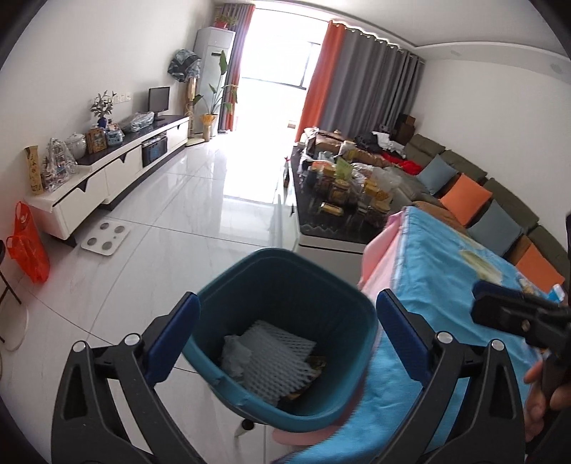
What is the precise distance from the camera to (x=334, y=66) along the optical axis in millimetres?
2779

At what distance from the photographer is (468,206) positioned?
1447 mm

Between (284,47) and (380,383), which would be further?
(284,47)

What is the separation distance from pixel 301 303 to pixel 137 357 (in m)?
0.24

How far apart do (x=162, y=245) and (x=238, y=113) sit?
3.17 m

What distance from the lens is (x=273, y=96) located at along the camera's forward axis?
3.34 m

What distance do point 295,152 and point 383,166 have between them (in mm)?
1168

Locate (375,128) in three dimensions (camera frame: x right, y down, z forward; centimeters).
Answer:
(159.3, -182.3, 339.0)

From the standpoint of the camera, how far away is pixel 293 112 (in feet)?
11.55

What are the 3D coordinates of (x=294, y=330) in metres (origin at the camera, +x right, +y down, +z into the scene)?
(0.012, 0.150, 0.304)

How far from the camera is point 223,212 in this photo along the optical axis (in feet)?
5.09

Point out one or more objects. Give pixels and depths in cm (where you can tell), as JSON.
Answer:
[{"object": "crumpled tissue", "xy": [234, 357], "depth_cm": 28.2}, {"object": "white foam net", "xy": [278, 359]}, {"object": "teal bin", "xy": [286, 271], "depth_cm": 27.0}]

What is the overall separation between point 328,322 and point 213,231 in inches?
47.66

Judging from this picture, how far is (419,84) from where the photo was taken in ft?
9.13

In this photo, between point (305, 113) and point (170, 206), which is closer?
point (170, 206)

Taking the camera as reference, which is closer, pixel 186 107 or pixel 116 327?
pixel 116 327

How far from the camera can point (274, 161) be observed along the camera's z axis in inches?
104.79

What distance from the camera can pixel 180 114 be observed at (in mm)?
2581
